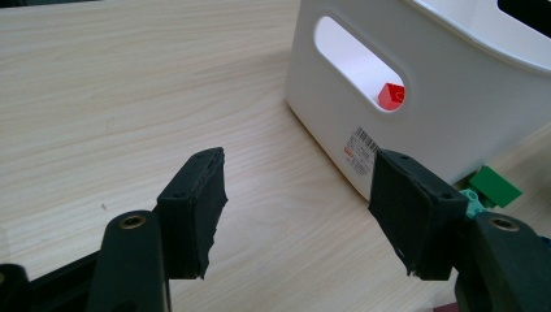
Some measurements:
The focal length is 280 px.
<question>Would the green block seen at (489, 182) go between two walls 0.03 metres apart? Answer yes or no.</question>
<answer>Yes</answer>
